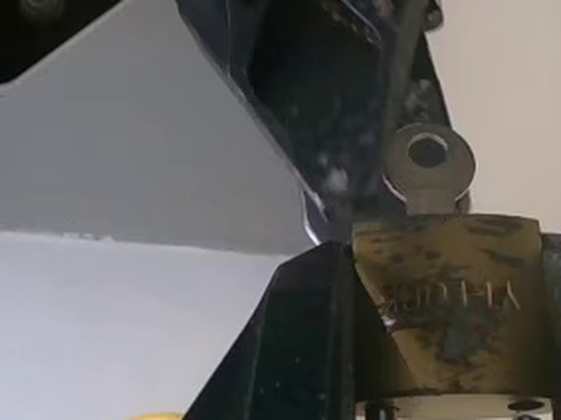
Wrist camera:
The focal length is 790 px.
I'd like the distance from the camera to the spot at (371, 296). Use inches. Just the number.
3.5

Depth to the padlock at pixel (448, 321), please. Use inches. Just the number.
3.4

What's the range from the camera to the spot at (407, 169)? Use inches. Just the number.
3.8

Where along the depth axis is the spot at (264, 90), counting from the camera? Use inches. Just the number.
3.6

